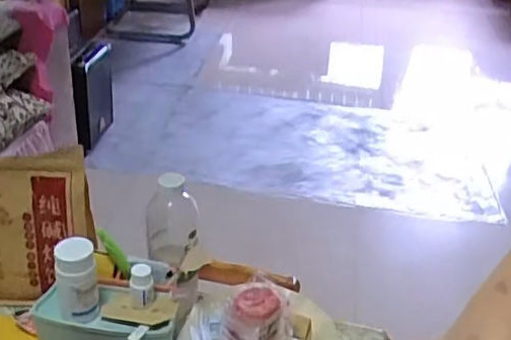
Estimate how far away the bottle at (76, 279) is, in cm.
80.0
